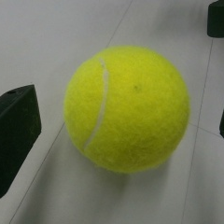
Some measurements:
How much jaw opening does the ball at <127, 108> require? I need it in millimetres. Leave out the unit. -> 58
